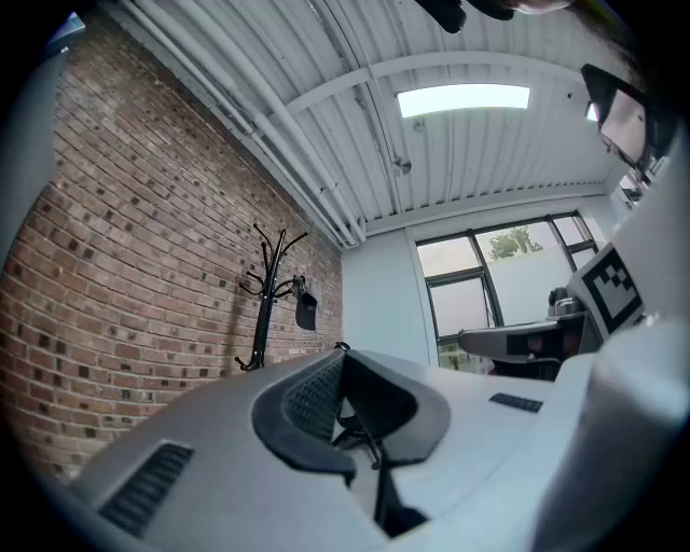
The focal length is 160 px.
In this image, the depth of the surface at (x=441, y=157) is roughly 4.8 feet.
Looking at the surface at (x=330, y=218) and the surface at (x=309, y=147), what sits nearer the lens is the surface at (x=309, y=147).
Judging by eye, the surface at (x=279, y=195) is 4.5 feet from the camera.
From the viewpoint of this photo, the surface at (x=422, y=178) is 5.8 feet away.
